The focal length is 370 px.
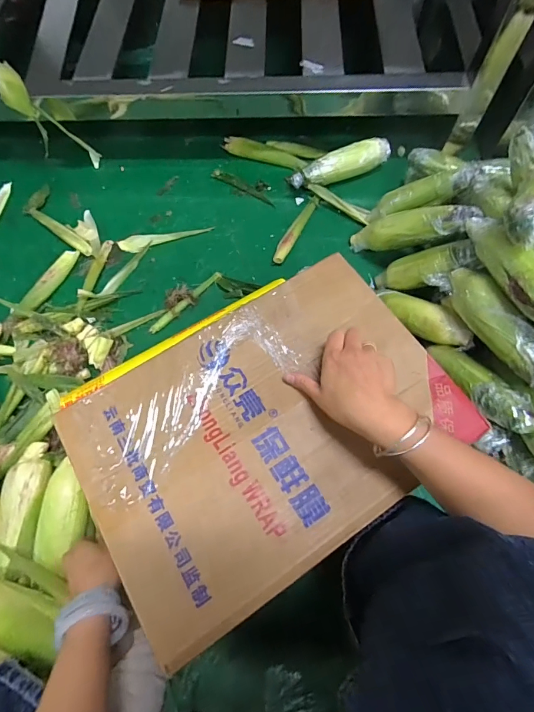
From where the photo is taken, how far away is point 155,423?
0.437 m

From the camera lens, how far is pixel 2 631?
449 millimetres

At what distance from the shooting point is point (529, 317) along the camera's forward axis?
0.460 m

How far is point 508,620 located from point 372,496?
0.798 feet

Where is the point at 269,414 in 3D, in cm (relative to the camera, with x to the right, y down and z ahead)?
(0.2, 6.8, 43.6)

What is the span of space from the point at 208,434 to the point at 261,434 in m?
0.062

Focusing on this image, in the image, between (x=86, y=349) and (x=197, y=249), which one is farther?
(x=197, y=249)

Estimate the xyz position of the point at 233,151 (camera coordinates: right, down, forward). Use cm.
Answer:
(-7.9, -48.4, 87.6)

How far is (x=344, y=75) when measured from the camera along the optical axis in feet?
2.426

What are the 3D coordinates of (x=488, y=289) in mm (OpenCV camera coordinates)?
(310, -94, 517)

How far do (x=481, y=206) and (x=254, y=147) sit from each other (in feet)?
1.730

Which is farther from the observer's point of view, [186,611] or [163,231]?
[163,231]

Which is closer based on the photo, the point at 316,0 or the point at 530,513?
the point at 530,513

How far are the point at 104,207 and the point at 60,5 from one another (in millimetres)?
574

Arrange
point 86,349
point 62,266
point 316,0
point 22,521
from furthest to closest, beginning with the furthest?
point 316,0
point 62,266
point 86,349
point 22,521

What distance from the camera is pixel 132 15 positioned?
2.777ft

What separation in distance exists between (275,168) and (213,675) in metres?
0.914

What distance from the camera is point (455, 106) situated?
74.2 cm

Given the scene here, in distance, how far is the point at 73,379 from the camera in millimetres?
657

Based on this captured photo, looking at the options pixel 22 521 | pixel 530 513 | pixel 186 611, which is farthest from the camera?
pixel 22 521

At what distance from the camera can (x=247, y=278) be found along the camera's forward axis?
756 millimetres

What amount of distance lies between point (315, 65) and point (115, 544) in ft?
2.980

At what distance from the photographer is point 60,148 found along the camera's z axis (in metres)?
0.888
